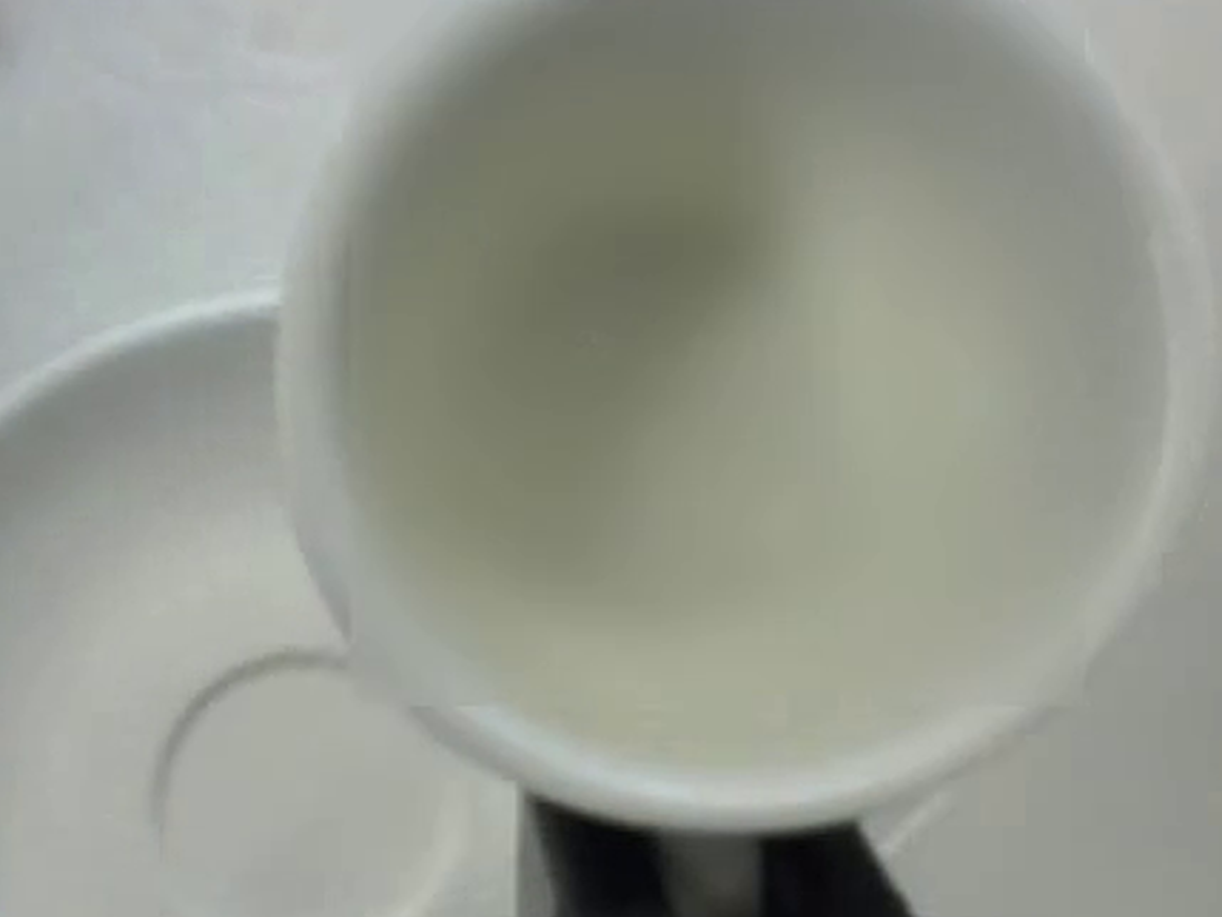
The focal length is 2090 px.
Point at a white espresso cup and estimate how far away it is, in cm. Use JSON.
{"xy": [744, 383], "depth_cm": 18.1}
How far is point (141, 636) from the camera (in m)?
0.253
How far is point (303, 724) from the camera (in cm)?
25.8
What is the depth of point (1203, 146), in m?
0.282
